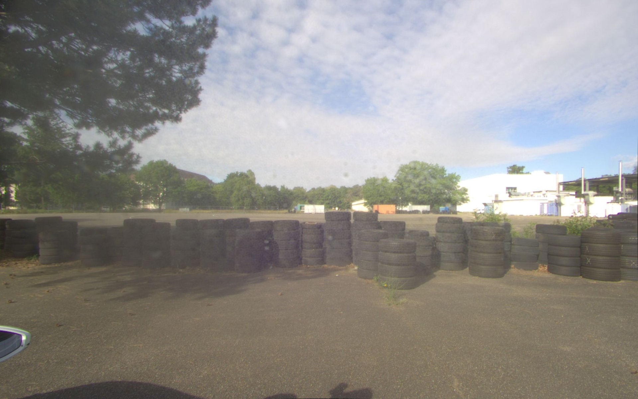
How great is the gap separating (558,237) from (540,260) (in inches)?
34.7

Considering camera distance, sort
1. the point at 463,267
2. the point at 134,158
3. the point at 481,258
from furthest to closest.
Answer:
the point at 134,158 > the point at 463,267 > the point at 481,258

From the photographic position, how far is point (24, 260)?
8832mm

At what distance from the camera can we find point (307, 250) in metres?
8.09

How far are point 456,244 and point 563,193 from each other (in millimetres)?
88176

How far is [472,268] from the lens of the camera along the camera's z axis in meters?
7.08

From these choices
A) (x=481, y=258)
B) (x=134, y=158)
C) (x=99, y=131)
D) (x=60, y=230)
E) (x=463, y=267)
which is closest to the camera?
(x=481, y=258)

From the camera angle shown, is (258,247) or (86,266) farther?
(86,266)

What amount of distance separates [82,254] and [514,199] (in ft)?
292

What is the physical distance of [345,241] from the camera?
8049 millimetres

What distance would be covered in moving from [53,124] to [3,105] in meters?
8.11

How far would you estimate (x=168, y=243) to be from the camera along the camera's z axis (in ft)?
27.0

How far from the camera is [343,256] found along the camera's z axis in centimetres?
795

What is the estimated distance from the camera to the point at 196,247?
26.9 ft

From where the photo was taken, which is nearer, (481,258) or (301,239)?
(481,258)

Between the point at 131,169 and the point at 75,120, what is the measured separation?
2875 millimetres

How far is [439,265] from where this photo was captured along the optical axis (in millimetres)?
7688

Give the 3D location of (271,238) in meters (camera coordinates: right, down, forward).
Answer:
(-1.19, 0.78, 8.15)

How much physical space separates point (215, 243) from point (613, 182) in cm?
7859

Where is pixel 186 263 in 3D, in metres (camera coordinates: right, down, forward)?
(-3.25, 1.36, 8.00)

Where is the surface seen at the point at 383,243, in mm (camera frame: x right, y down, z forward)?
(1130, 645, 5783)

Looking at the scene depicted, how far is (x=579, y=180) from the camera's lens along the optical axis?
6401 cm
